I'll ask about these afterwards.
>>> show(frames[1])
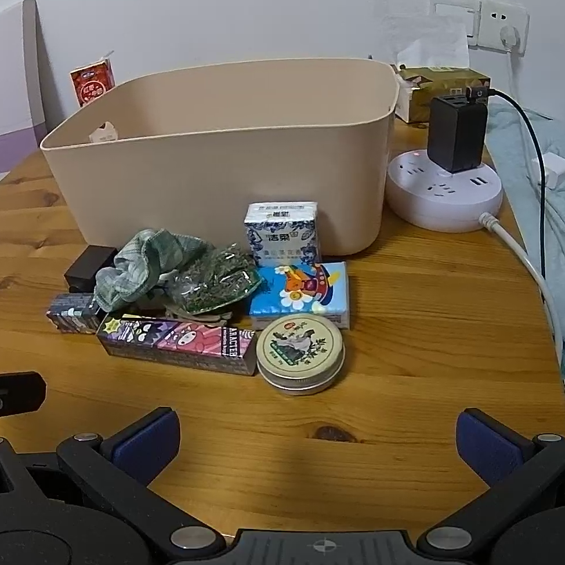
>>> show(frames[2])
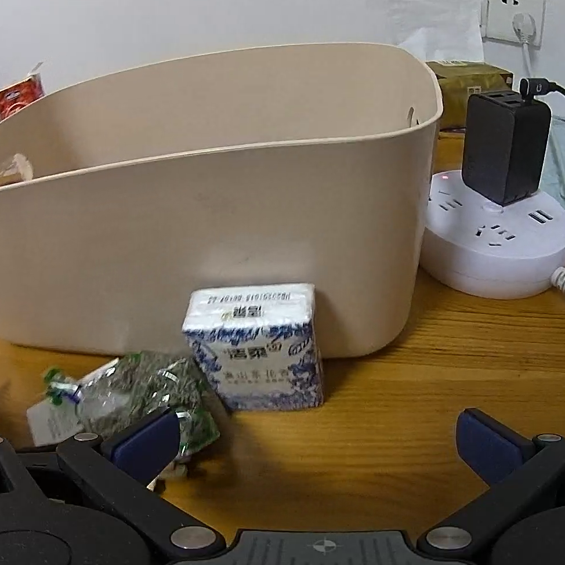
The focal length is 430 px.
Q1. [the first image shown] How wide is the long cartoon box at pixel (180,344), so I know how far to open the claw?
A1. 3.0 centimeters

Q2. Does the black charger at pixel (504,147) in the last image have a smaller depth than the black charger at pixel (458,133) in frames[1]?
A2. Yes

